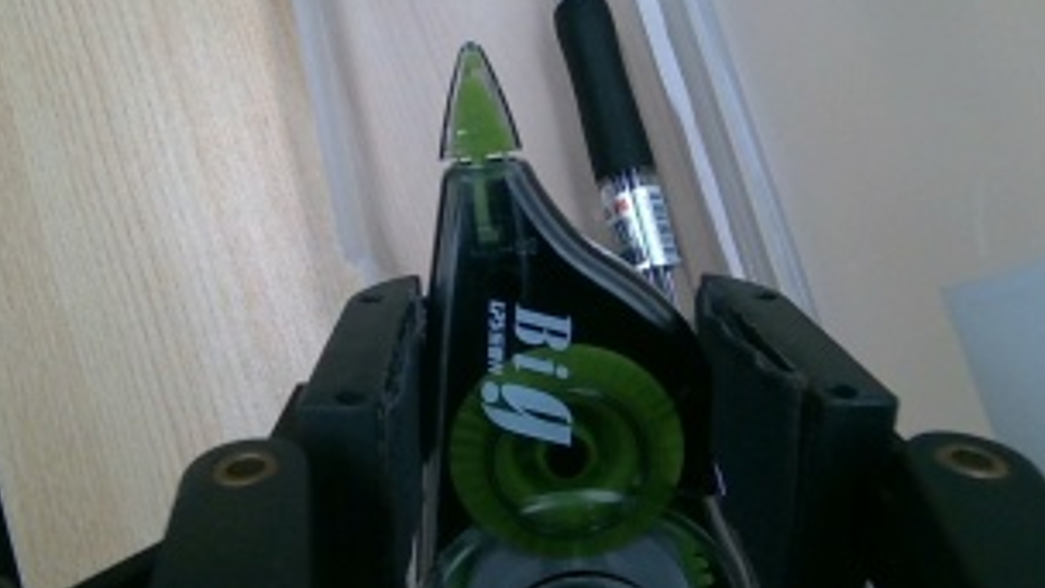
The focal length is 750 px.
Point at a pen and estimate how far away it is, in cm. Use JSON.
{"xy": [623, 159], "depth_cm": 14.2}
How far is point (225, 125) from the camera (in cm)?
15.8
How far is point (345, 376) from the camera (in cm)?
7.5
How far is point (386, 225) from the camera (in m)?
0.152
